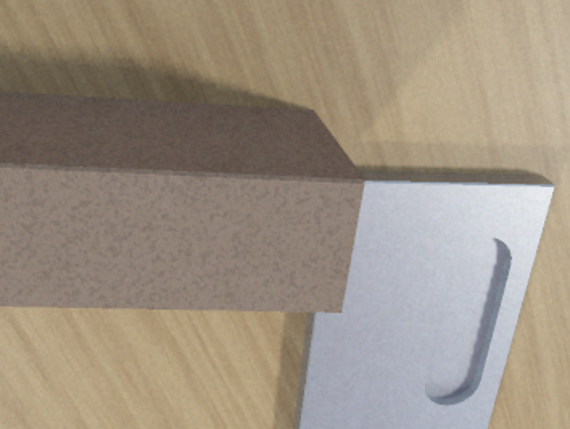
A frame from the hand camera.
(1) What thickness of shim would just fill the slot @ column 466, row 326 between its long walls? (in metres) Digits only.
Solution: 0.020
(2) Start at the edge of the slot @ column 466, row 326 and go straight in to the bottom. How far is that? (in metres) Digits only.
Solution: 0.004
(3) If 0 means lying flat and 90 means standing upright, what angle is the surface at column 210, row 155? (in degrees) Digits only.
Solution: 90
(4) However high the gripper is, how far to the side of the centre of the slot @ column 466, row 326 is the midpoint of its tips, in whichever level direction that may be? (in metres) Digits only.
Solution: 0.114
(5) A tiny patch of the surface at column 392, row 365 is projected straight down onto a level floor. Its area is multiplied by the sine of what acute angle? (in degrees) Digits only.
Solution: 90
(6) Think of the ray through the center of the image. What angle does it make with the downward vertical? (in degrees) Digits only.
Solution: 26
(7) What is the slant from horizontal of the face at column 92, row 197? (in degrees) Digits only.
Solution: 0
